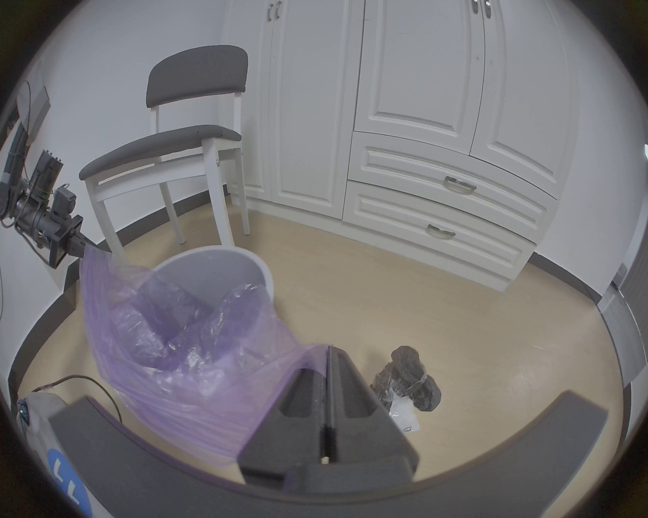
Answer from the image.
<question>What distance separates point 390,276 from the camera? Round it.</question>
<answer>~61 cm</answer>
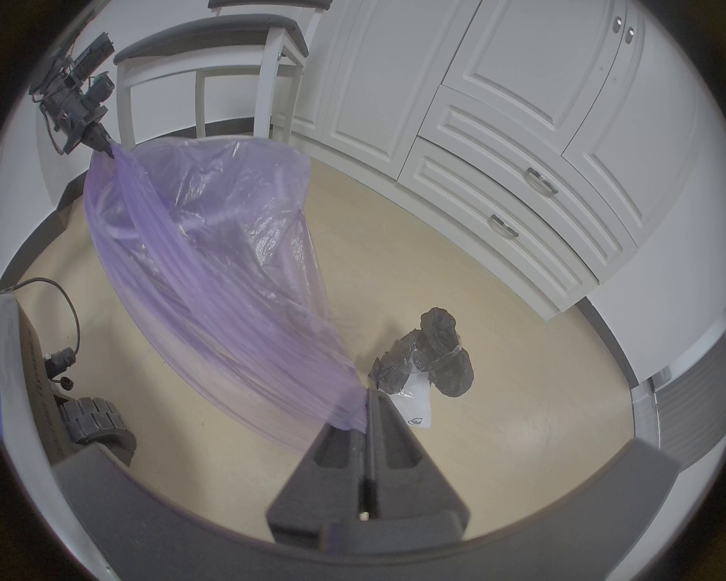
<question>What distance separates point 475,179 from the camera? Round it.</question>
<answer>~51 cm</answer>
